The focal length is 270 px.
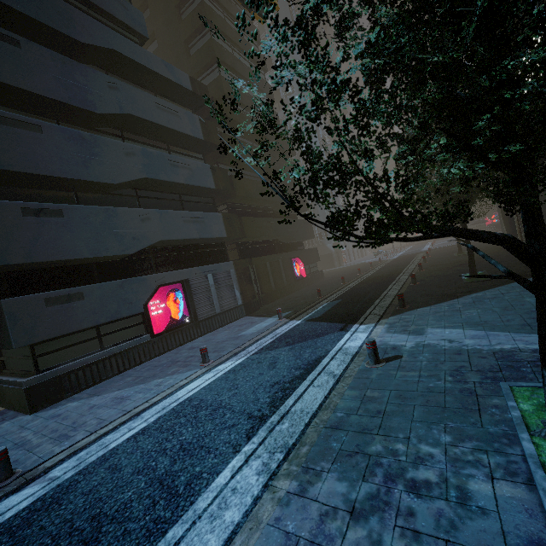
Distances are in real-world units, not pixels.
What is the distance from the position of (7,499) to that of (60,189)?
10.3 metres

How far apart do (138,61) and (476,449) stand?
1867 cm

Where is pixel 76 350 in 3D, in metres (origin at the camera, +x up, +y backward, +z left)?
(-2.72, -9.60, 6.92)

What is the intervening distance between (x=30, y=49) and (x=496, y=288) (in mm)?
18863

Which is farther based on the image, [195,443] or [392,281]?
[392,281]

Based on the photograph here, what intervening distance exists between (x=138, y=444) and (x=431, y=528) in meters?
4.87

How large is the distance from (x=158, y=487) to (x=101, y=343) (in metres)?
7.93

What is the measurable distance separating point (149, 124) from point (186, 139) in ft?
8.32

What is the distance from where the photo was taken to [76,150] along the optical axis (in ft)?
34.2

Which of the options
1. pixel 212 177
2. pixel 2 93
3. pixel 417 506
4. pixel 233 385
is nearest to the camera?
pixel 417 506

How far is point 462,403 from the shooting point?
4102 millimetres

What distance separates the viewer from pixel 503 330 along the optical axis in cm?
630

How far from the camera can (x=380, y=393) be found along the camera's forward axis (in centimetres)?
488

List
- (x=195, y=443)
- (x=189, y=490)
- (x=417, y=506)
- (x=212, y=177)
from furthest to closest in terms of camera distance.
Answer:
1. (x=212, y=177)
2. (x=195, y=443)
3. (x=189, y=490)
4. (x=417, y=506)

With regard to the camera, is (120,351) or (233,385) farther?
(120,351)

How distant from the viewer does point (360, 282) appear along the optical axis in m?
20.2

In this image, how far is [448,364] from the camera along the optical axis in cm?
535

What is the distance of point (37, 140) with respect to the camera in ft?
31.0

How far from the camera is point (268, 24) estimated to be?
192 cm

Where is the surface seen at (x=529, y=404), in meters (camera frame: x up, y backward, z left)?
(-1.81, -3.74, -3.51)

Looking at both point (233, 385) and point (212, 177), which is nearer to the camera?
point (233, 385)

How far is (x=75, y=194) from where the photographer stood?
11312 millimetres

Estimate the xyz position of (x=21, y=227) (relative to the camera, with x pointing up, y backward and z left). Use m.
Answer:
(1.45, -8.68, 7.99)
